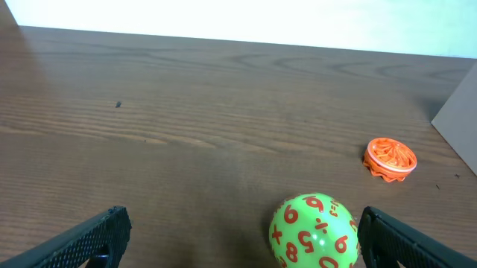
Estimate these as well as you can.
Q: Across and up/down, how far is the green ball from where the TCP is pointing? Use a full sentence.
A: Before approaching the green ball, the arm must first move 4.9 cm right and 5.2 cm down.
Q: What is the distance that the fingertips are from the orange toy? Use a full sentence.
A: Measured at the fingertips, my distance to the orange toy is 23.4 cm.
Q: gripper pushed 6.7 cm where it points... still short of the green ball?
A: No.
